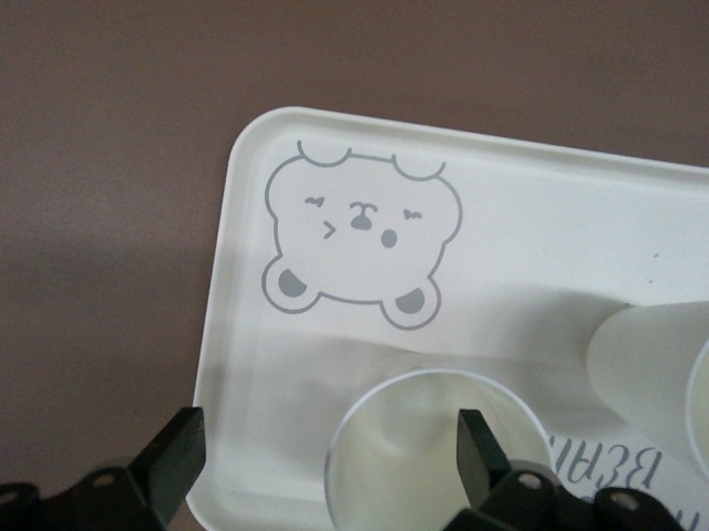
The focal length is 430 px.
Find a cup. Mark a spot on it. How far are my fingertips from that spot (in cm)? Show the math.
Where the fingertips would meet: at (331, 432), depth ≈ 16.4 cm
Cup: at (392, 480), depth ≈ 20.0 cm
Forward = object depth − fingertip depth = 20.0 − 16.4 = 3.6 cm
Right of the fingertips ≈ 2.7 cm
Down from the fingertips ≈ 3.6 cm
Straight-line distance = √(forward² + right² + down²) = √(3.6² + 2.7² + 3.6²) = 5.8 cm
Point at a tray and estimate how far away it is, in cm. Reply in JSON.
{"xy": [388, 248], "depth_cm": 22.3}
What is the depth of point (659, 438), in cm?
16.6
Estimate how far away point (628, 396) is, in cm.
18.1
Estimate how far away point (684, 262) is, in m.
0.224
